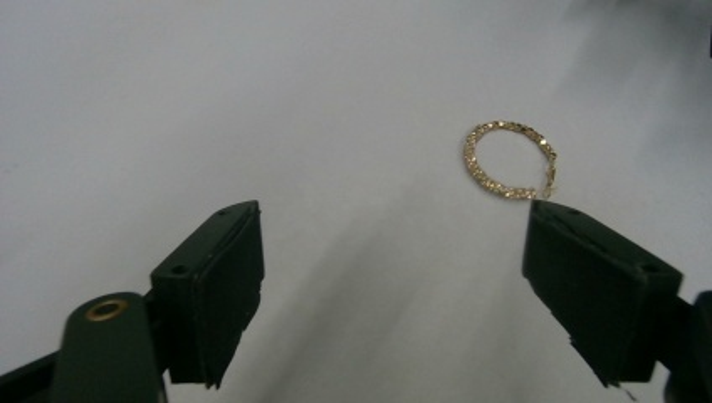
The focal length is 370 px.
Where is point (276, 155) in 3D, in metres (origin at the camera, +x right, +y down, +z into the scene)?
(-0.037, -0.021, 0.168)

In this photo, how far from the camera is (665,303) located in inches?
2.48

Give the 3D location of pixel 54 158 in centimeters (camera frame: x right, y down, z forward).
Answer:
(-13.7, -2.0, 16.4)

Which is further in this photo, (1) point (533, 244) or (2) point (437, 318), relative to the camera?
(2) point (437, 318)

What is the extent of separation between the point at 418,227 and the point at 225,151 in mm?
94

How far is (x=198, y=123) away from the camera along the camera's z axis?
0.574 ft

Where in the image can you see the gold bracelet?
(511,160)

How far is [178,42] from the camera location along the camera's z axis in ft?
0.659

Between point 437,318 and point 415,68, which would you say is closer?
point 437,318

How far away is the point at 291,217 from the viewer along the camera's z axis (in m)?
0.153

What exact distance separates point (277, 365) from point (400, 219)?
0.240 feet

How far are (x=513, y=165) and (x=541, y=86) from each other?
2.24 inches

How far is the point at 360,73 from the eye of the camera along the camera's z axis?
0.635ft

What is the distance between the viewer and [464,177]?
0.541 feet

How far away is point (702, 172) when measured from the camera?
170 millimetres

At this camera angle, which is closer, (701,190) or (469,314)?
(469,314)

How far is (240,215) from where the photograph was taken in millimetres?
87

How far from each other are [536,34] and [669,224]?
0.125 metres
